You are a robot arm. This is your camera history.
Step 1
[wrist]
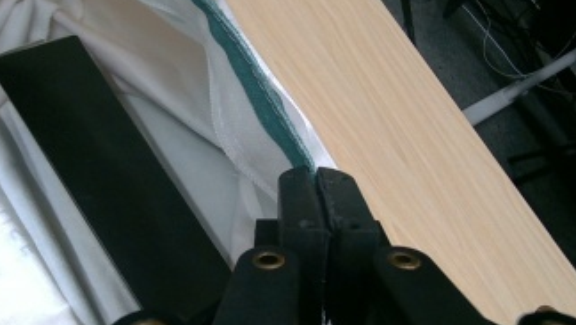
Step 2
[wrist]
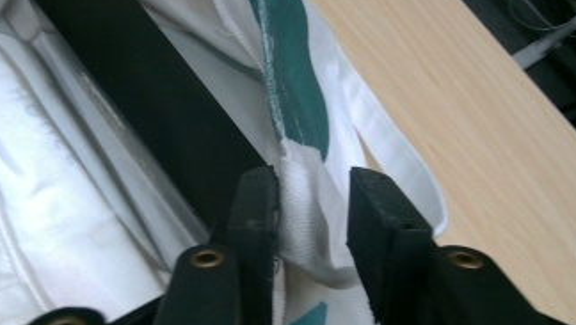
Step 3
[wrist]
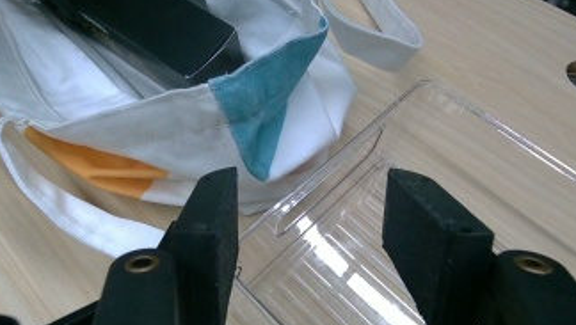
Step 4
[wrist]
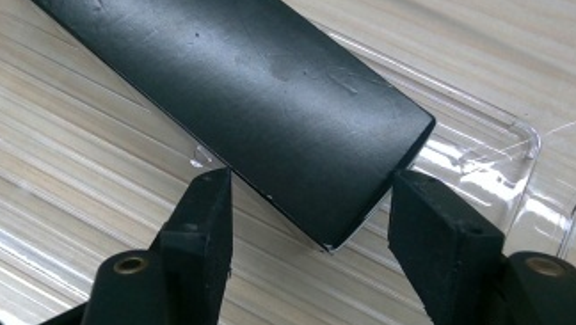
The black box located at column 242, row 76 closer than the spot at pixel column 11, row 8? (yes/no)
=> Yes.
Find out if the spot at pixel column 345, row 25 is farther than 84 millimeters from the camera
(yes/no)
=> Yes.
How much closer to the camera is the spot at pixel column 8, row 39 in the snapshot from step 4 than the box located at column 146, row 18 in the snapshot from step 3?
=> 88 millimeters.
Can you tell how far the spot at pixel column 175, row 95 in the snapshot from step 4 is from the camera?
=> 114 millimeters.
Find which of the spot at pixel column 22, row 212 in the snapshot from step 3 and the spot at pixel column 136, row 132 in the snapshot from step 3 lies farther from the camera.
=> The spot at pixel column 22, row 212 in the snapshot from step 3.
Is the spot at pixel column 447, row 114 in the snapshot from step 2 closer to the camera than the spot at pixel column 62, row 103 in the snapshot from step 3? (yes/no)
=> No.
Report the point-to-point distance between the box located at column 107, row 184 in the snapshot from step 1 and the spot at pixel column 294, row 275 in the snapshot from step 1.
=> 162 millimeters.
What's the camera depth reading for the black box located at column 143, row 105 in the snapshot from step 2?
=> 199 millimeters.
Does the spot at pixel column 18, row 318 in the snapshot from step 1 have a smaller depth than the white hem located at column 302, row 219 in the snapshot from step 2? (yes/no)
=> No.
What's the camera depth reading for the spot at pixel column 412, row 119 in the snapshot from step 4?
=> 111 millimeters.
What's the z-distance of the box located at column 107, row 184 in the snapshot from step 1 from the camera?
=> 197 millimeters.
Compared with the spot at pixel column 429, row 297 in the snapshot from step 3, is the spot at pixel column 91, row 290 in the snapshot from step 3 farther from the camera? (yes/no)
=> Yes.
